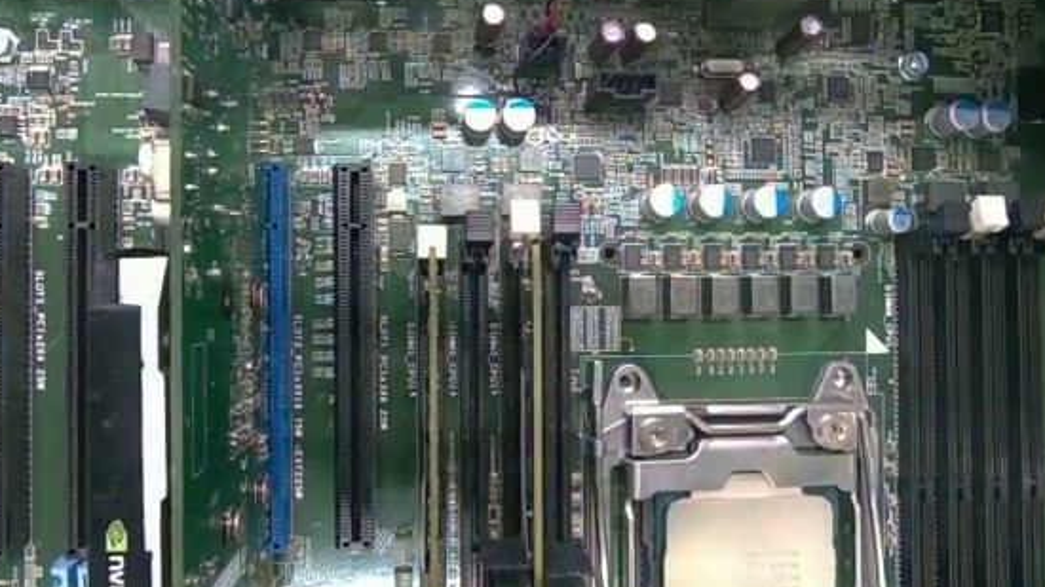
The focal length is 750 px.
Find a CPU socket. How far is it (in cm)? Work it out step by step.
Position in the image: (747, 532)
Endpoints: (595, 520), (880, 518)
Span in pixels = √((880 − 595)² + (520 − 518)²) = 285 px
Real span ≈ 7.4 cm
Depth = focal length × real span ÷ span in pixels = 750 × 7.4 ÷ 285 = 19.5 cm
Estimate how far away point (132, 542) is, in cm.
11.2
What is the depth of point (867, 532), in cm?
19.1
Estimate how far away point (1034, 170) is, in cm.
20.0
